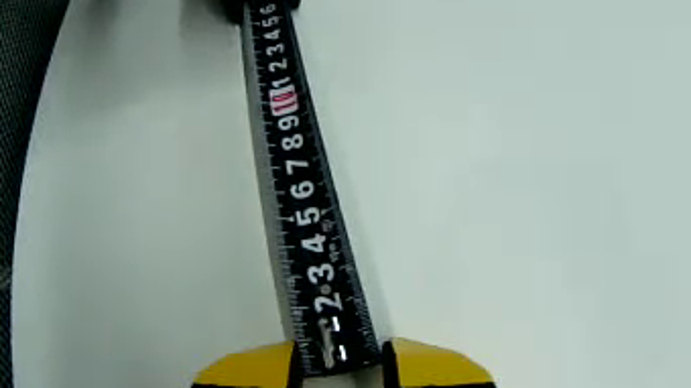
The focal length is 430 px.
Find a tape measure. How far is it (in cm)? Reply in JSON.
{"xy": [320, 283], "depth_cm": 12.5}
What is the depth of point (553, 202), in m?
0.149
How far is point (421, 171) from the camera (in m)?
0.160
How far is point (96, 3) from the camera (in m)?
0.243
